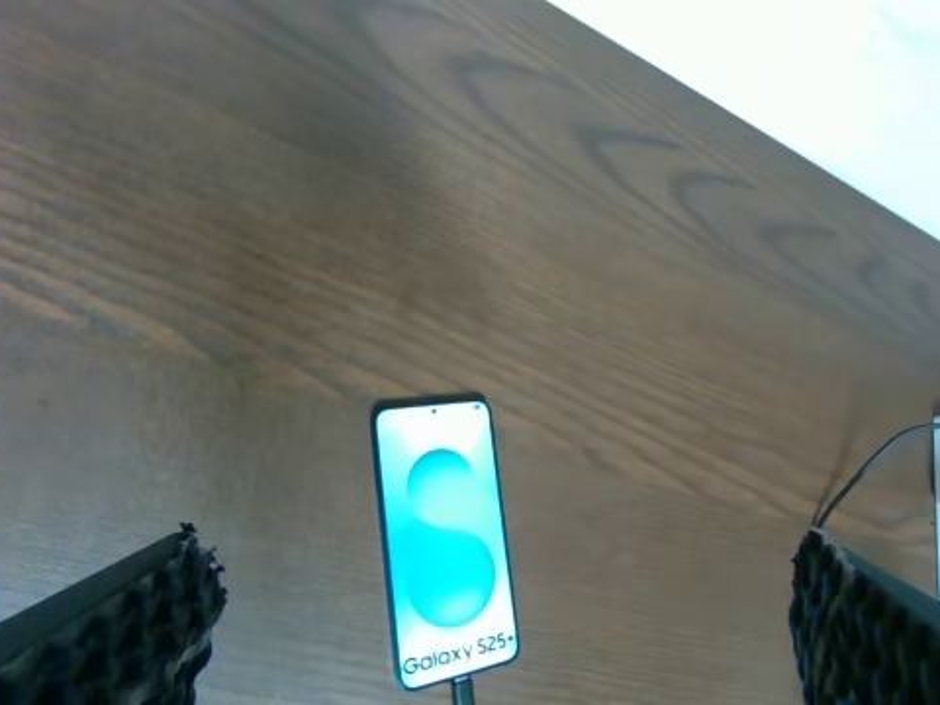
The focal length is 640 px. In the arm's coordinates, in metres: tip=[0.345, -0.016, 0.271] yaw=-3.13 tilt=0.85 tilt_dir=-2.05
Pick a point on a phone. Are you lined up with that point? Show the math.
Phone: pixel (439, 490)
Going straight down, the gripper lands at: (258, 538)
Gap right in the image ≈ 0.096 m
Gap up in the image ≈ 0.027 m
Image right, in the arm's axes = (cos(yaw), sin(yaw)) = (cos(-3.13), sin(-3.13)) = (-1.000, -0.012)
Image up, in the arm's axes = (-sin(yaw), cos(yaw)) = (0.012, -1.000)
Move = gap right * image right + gap up * image up = 0.096 * (-1.000, -0.012) + 0.027 * (0.012, -1.000) = (-0.096, -0.028) m
Target = tip + move = (0.345, -0.016) + (-0.096, -0.028) = (0.249, -0.044) m
Length of the move = sqrt((-0.096)^2 + (-0.028)^2) = 0.100 m
Lined up (within 0.02 m)? 0.100 >= 0.02, so no
